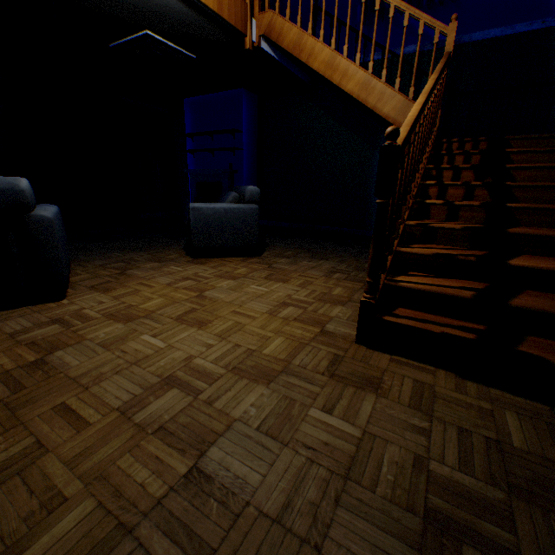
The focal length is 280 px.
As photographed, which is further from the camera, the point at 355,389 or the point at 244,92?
the point at 244,92

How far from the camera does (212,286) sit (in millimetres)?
2869

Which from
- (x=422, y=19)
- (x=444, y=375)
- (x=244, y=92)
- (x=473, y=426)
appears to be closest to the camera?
(x=473, y=426)

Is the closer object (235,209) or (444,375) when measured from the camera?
(444,375)

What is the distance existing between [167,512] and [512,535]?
1063 millimetres

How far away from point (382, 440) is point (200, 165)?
26.4 feet

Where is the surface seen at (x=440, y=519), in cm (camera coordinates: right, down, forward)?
(52, 77, 88)

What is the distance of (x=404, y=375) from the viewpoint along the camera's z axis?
1.56 m

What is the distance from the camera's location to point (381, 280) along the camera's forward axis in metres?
1.97

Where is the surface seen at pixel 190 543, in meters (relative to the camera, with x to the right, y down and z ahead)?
(-0.25, 0.77, 0.80)

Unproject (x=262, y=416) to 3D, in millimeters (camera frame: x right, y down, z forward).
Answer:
(-69, 630, 1256)

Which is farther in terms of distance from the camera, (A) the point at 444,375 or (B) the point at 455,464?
(A) the point at 444,375

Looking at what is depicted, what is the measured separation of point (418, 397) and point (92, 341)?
1975 mm

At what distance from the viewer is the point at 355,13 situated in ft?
18.2

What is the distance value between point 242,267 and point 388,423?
8.69 feet

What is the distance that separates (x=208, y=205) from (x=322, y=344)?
8.73 ft

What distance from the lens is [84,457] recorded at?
104cm

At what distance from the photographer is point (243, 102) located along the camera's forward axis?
664 centimetres

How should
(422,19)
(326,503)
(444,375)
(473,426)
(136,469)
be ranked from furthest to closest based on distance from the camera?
(422,19)
(444,375)
(473,426)
(136,469)
(326,503)

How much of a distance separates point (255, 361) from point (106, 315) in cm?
133

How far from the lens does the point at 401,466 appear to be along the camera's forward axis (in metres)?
1.05

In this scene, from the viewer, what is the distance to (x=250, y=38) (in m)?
4.31

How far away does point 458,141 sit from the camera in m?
3.53
